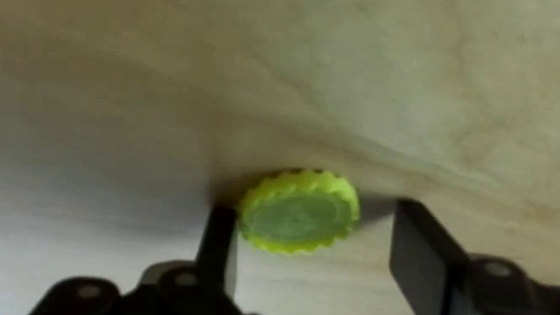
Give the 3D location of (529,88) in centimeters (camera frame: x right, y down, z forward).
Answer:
(5.4, -1.5, 14.3)

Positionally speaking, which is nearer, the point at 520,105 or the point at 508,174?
the point at 520,105

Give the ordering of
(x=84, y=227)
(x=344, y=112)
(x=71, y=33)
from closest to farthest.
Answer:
(x=71, y=33)
(x=344, y=112)
(x=84, y=227)

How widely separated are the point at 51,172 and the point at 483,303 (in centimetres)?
9.8

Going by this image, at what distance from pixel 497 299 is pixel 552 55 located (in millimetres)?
53

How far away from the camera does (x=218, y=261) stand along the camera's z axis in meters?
0.130

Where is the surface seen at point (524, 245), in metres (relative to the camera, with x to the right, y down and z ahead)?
(0.074, 0.027, 0.199)

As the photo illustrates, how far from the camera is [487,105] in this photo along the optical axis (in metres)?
0.146

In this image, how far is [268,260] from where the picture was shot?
7.42 inches

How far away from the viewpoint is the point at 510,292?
0.122 meters

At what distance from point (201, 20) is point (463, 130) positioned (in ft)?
0.233

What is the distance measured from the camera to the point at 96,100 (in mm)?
128

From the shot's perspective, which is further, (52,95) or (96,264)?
(96,264)

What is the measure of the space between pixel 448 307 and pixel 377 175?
3.8cm

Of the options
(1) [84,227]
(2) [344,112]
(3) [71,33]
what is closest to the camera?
(3) [71,33]

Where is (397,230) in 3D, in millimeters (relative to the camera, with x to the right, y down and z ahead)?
(31, 20, 168)

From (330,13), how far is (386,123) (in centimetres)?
3.7

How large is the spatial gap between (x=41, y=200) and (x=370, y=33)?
0.091m

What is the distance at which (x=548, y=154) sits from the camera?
0.164m

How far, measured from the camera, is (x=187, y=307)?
0.377 ft

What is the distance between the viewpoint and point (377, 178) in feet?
0.535

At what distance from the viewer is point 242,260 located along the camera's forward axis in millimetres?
186

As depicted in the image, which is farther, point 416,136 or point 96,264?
point 96,264
